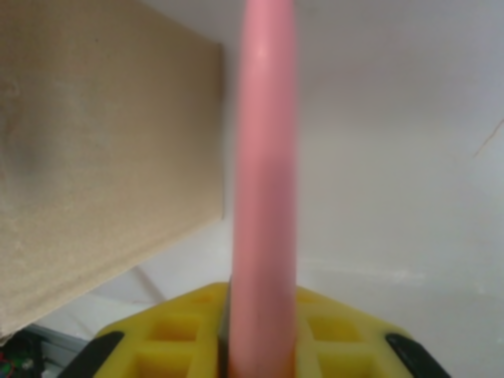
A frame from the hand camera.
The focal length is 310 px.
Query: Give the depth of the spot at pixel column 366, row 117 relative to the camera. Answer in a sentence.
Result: That's 196 mm.
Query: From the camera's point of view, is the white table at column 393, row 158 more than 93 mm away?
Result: Yes
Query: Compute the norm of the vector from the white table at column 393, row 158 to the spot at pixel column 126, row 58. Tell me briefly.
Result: Looks like 162 mm.
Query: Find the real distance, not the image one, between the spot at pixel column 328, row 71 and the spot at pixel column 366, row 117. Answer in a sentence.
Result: They're about 39 mm apart.
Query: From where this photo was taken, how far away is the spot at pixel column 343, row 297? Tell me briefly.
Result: Somewhere near 224 mm.
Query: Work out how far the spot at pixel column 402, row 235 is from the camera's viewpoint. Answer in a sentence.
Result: The spot at pixel column 402, row 235 sits about 201 mm away.
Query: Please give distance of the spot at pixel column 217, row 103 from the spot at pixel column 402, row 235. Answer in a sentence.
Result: That's roughly 157 mm.
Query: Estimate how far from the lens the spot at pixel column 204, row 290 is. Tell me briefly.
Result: Looks like 86 mm.
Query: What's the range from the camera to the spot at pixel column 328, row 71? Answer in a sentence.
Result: The depth is 199 mm.
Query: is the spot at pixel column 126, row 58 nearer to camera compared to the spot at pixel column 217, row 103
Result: Yes
